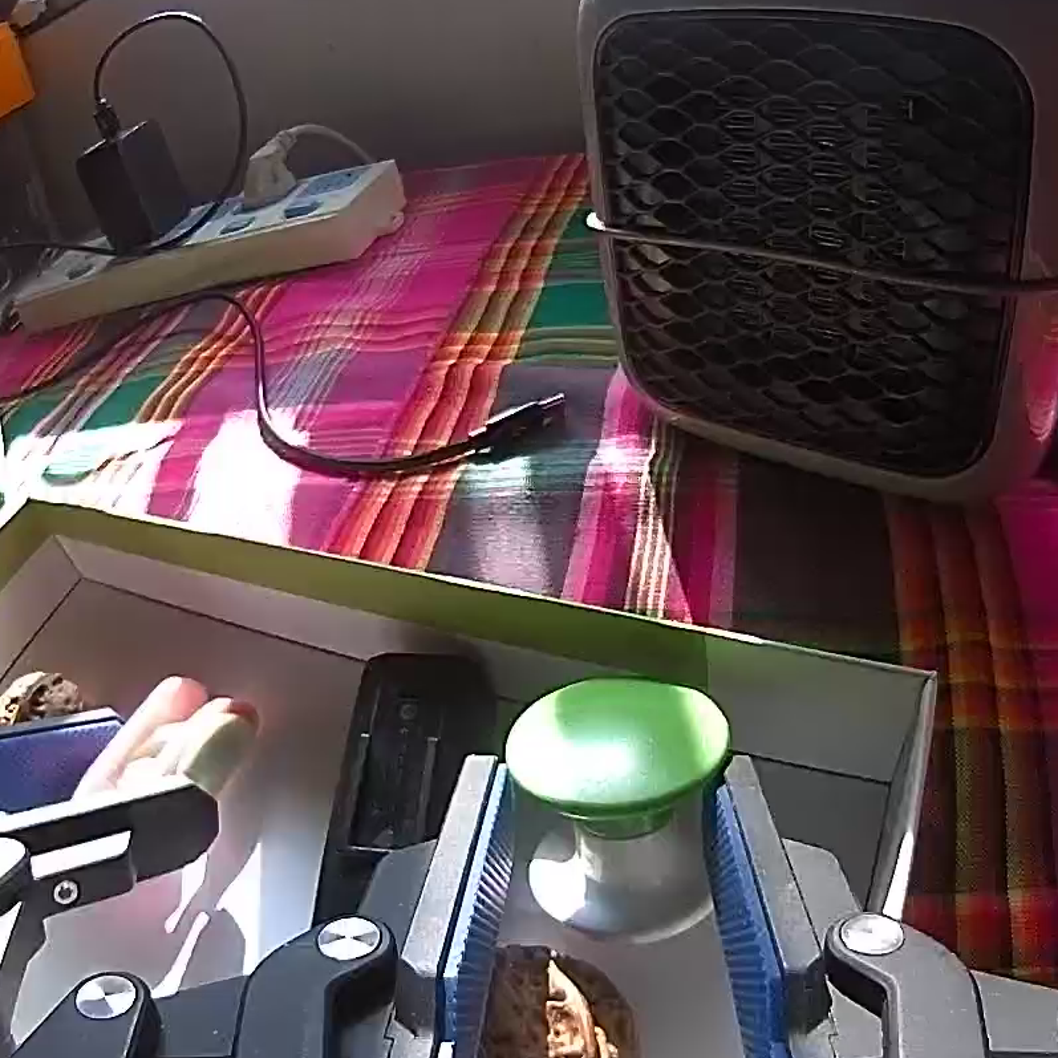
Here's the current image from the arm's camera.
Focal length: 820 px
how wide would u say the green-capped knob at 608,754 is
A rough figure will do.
34mm
